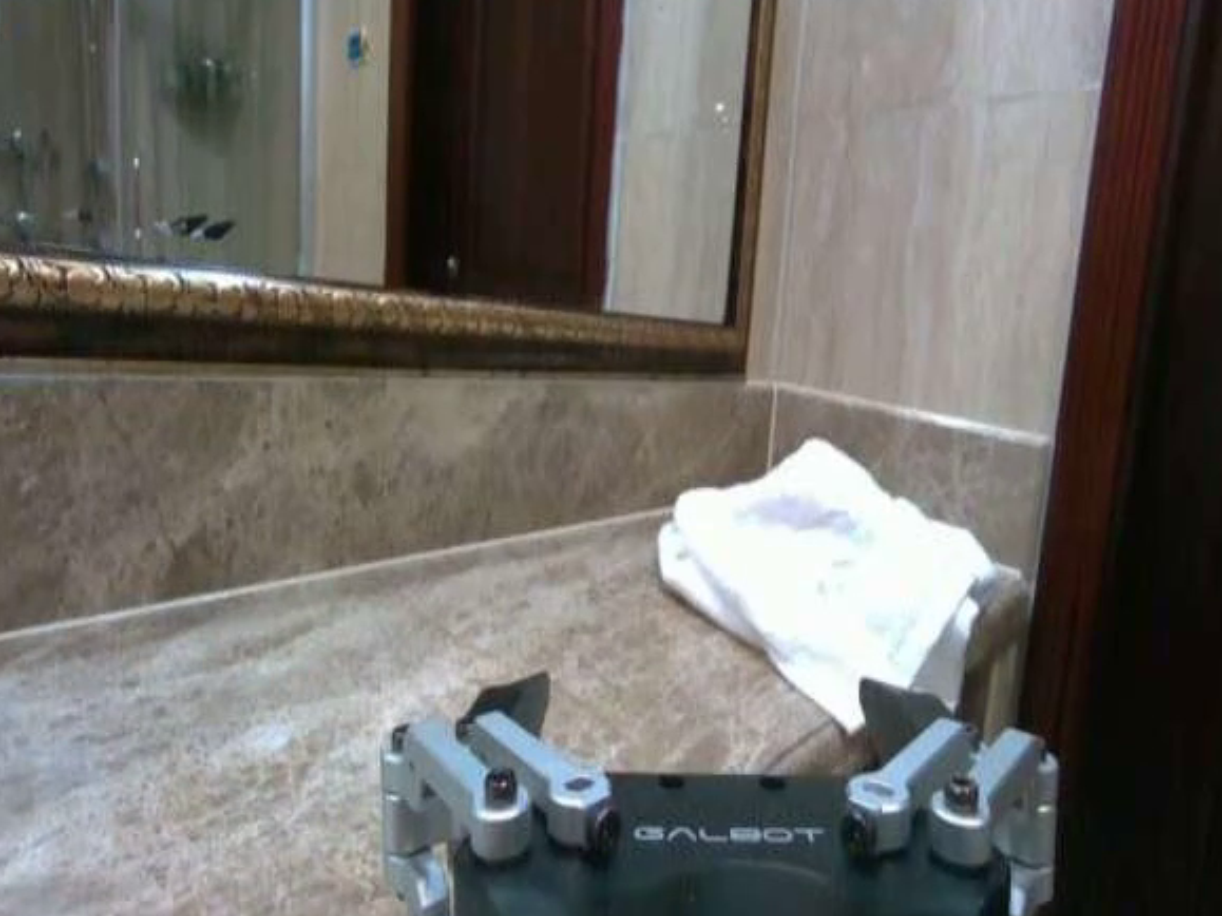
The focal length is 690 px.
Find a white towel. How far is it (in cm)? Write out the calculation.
Pixel: (824, 568)
Edge pixels: (728, 487), (962, 674)
Size in the image = √((962 − 728)² + (674 − 487)²) = 300 px
Physical size ≈ 21.2 cm
Distance from the camera = focal length × physical size / size in the image = 690 × 21.2 / 300 = 48.8 cm
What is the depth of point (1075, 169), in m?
0.72
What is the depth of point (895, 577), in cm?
46.4
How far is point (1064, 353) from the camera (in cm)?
73.3
